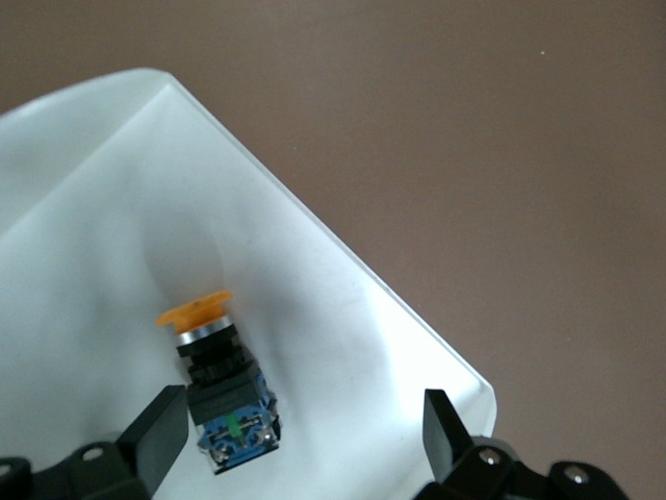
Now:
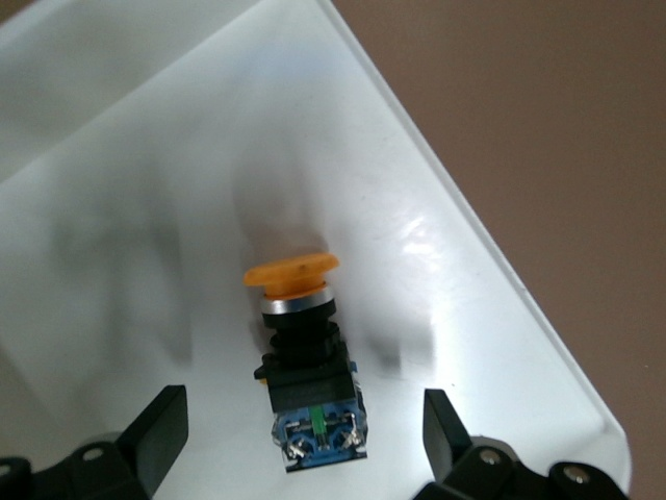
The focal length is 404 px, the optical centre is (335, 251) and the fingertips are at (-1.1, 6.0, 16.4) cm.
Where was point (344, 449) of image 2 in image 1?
[259, 445]
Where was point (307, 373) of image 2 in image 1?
[218, 387]
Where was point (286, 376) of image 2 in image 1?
[201, 393]
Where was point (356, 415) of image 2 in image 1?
[263, 414]
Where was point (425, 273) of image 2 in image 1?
[310, 290]
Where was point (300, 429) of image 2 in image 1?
[220, 436]
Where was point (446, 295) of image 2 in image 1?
[331, 303]
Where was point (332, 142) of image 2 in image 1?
[217, 203]
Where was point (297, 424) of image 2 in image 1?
[217, 432]
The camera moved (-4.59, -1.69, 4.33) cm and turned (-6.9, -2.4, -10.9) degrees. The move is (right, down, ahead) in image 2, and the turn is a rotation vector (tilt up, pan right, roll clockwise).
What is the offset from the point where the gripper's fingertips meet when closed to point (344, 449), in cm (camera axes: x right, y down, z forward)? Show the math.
Same point in image 1: (259, 445)
Lens distortion: small
Without the rotation = (259, 445) rotated by (6.9, 2.4, 10.9) degrees = (251, 372)
Disparity in x = 251 − 344 = -93 px
Pixels from centre = 251 − 335 = -84 px
Depth = (focal length × move right − pixels from centre × move ahead) / disparity = (404 × (-4.59) − (-84) × 4.33) / (-93) = (-1854.36 − (-363.72)) / (-93) = -1490.64 / (-93) = 16.0 cm
Right of the camera = (x − centre x) × depth / focal length = (344 − 335) × 16.0 / 404 = 0.4 cm
Down from the camera = (y − centre y) × depth / focal length = (449 − 251) × 16.0 / 404 = 7.8 cm
From the fingertips = (right, down, depth) − fingertips = (0.4, 7.8, 16.0) − (-1.1, 6.0, 16.4) = (1.5, 1.8, -0.4) cm
Between the fingers? no
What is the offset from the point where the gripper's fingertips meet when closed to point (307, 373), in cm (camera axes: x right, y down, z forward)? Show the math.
Same point in image 1: (218, 387)
Lens distortion: small
Without the rotation = (218, 387) rotated by (6.9, 2.4, 10.9) degrees = (221, 312)
Disparity in x = 221 − 307 = -86 px
Pixels from centre = 221 − 335 = -114 px
Depth = (focal length × move right − pixels from centre × move ahead) / disparity = (404 × (-4.59) − (-114) × 4.33) / (-86) = (-1854.36 − (-493.62)) / (-86) = -1360.74 / (-86) = 15.8 cm
Right of the camera = (x − centre x) × depth / focal length = (307 − 335) × 15.8 / 404 = -1.1 cm
Down from the camera = (y − centre y) × depth / focal length = (373 − 251) × 15.8 / 404 = 4.8 cm
From the fingertips = (right, down, depth) − fingertips = (-1.1, 4.8, 15.8) − (-1.1, 6.0, 16.4) = (0.0, -1.2, -0.6) cm
Between the fingers? maybe
